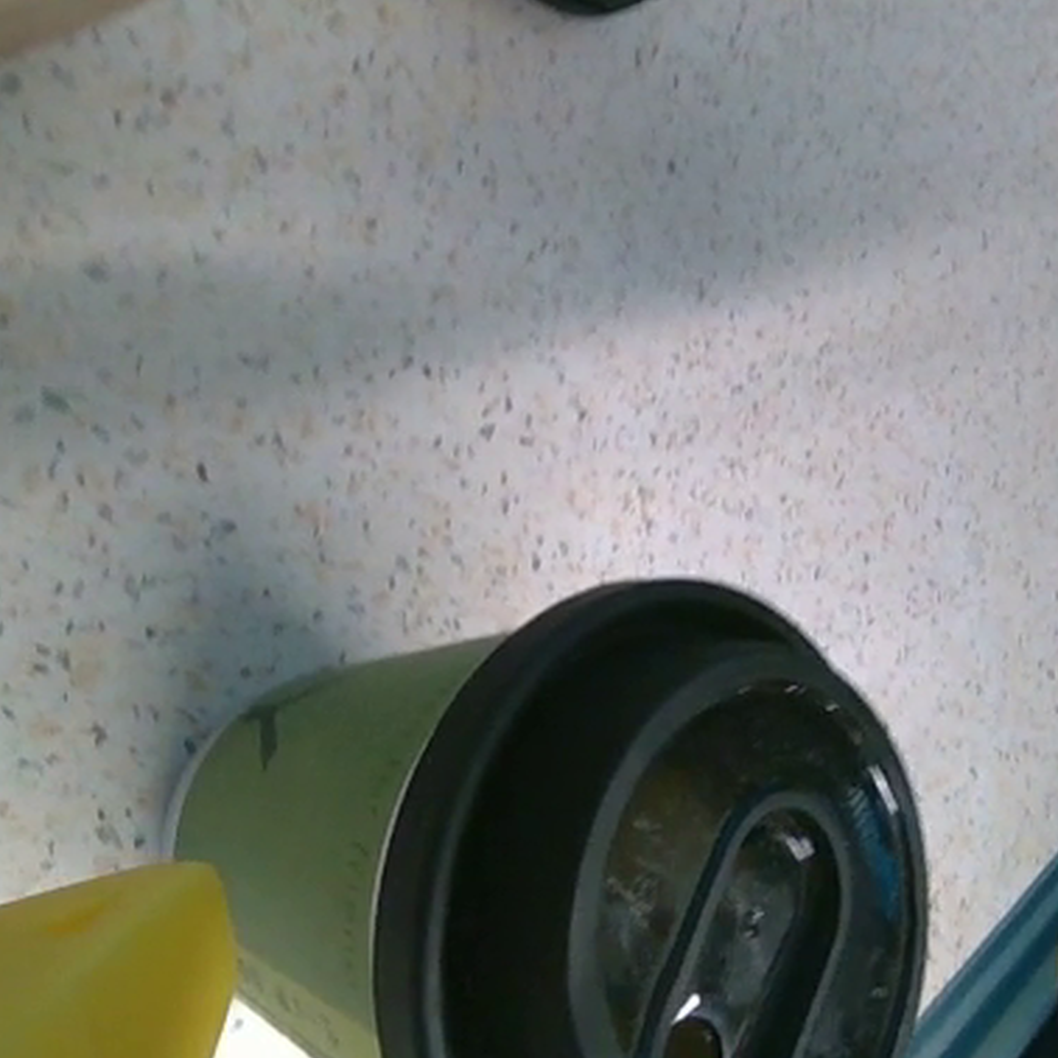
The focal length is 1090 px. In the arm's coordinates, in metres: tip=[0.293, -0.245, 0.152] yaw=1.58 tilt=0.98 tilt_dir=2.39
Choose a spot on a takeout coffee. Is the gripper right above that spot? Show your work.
Takeout coffee: at (575, 916)
Going straight down, the gripper lands at: (421, 878)
Error right in the image ~ 0.010 m
Error up in the image ~ -0.004 m
Image right, in the arm's axes = (cos(yaw), sin(yaw)) = (cos(1.58), sin(1.58)) = (-0.009, 1.000)
Image up, in the arm's axes = (-sin(yaw), cos(yaw)) = (-1.000, -0.009)
Move = error right * image right + error up * image up = 0.010 * (-0.009, 1.000) + (-0.004) * (-1.000, -0.009) = (0.004, 0.010) m
Goal = tip + move = (0.293, -0.245) + (0.004, 0.010) = (0.297, -0.235) m
Length of the move = sqrt(0.004**2 + 0.010**2) = 0.011 m
Lined up (within 0.02 m)? 0.011 < 0.02, so yes
